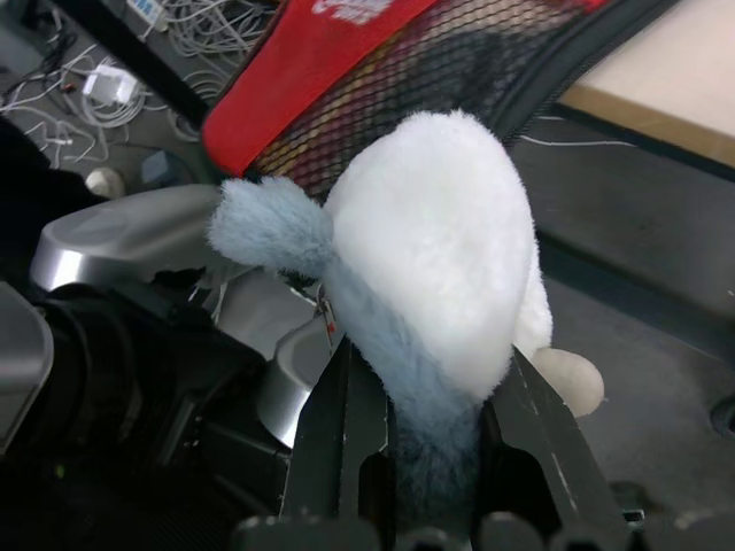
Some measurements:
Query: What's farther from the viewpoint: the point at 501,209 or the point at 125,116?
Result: the point at 125,116
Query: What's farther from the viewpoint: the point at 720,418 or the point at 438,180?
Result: the point at 720,418
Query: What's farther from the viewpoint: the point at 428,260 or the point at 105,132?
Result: the point at 105,132
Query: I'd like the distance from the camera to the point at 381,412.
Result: about 0.063 metres
